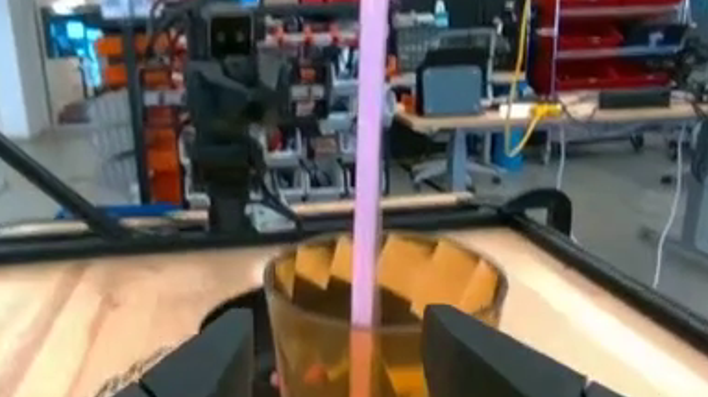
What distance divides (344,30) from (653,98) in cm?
134.7

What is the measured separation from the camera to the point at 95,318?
55.2 centimetres

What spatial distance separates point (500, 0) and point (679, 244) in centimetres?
253.3

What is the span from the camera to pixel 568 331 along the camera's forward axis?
20.88 inches

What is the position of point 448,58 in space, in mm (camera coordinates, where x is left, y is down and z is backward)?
(-363, -554, -2456)

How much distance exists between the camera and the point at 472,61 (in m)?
2.478

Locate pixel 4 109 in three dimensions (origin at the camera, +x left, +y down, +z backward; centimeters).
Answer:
(306.7, -78.8, -491.8)

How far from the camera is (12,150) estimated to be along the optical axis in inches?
26.14

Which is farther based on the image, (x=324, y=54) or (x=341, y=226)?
(x=324, y=54)

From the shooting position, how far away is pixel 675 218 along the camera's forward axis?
317.5 centimetres

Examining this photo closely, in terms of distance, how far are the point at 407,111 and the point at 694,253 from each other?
1.575 meters

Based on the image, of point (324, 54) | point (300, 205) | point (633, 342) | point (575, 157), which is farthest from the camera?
point (575, 157)

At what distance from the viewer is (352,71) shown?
2341 millimetres

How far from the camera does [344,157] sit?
2.428m

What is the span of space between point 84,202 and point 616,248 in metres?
3.004

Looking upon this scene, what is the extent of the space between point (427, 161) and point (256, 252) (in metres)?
3.955

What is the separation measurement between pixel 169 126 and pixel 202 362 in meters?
2.720

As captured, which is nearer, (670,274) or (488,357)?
(488,357)

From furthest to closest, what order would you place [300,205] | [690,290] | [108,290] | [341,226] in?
1. [690,290]
2. [300,205]
3. [341,226]
4. [108,290]

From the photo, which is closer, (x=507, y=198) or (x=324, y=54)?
(x=507, y=198)

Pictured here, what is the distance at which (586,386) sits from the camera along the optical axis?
0.075 meters

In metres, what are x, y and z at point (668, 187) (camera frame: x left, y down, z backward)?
(-2.109, -0.068, -4.334)

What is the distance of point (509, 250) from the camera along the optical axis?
73.0cm
